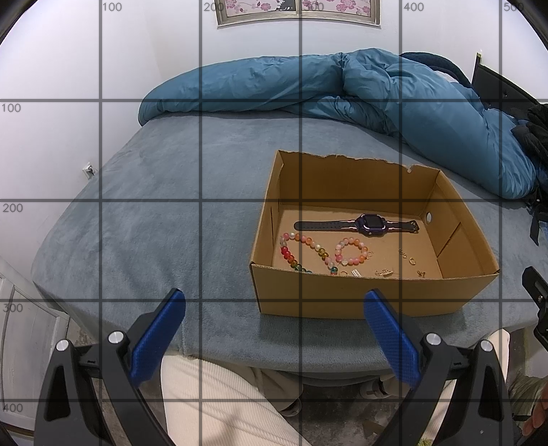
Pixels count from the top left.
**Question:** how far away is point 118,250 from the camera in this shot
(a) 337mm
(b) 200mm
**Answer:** a

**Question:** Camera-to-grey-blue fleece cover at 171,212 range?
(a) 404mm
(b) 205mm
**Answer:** a

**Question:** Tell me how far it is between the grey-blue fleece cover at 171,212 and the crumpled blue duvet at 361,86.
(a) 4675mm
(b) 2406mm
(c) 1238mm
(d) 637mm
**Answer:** d

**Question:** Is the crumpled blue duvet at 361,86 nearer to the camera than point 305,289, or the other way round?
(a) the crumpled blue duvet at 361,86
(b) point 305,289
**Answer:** b

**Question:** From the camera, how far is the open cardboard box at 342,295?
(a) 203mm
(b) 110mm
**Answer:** a

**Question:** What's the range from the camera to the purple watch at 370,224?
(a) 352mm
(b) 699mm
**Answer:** a

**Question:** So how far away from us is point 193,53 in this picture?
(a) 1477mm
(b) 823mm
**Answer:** a

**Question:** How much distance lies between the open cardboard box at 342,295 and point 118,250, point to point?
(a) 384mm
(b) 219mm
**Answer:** a

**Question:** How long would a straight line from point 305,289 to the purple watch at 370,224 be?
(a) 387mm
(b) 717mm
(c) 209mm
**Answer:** c

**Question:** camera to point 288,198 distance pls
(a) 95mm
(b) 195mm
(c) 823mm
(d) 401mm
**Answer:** d

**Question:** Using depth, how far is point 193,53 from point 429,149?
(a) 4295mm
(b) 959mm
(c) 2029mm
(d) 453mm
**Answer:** c

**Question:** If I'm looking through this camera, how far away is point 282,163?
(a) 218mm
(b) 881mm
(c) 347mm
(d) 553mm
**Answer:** c

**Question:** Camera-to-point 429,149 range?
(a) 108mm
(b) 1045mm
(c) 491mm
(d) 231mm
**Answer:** c

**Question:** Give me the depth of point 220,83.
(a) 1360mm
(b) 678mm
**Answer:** b

